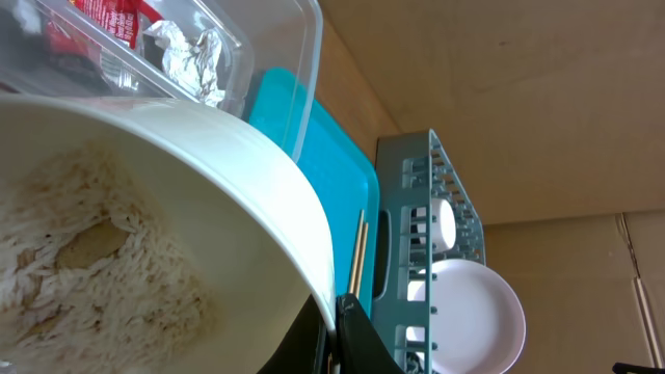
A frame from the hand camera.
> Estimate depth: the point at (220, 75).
333 millimetres
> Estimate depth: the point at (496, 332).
525 millimetres
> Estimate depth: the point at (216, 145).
78 millimetres
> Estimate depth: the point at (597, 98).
621 millimetres
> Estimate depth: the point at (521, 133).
734 millimetres
